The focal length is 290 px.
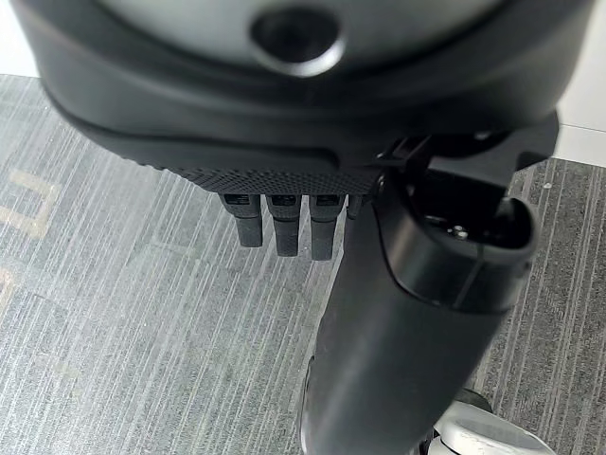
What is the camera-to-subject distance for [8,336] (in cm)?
65.4

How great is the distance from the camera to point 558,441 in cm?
45.0

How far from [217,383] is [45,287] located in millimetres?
472

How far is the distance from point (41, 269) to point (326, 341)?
0.878m

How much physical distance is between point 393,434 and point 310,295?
480mm

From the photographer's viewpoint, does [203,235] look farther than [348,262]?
Yes

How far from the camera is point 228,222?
0.597 m

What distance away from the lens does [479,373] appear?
489 mm

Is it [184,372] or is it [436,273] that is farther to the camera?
[184,372]

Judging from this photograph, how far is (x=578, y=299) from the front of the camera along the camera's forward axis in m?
0.484

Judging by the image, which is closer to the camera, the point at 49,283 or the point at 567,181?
the point at 567,181

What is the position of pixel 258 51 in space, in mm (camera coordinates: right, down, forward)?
(-9, -28, 42)

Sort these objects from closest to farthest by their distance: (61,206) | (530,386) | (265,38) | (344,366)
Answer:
1. (265,38)
2. (344,366)
3. (530,386)
4. (61,206)

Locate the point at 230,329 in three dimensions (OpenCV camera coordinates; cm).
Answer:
(-17.1, 17.5, 56.7)

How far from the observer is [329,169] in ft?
0.191

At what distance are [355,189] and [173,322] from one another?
0.626 metres

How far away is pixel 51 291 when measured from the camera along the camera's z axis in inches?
25.60

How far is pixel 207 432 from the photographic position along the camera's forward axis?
1.797 feet

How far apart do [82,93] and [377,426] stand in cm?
9.1

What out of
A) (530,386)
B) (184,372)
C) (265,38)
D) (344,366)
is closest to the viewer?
(265,38)

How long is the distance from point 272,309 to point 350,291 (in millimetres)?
516

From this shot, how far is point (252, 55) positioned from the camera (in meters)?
0.042

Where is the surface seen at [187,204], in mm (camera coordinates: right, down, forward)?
(-281, -79, 620)
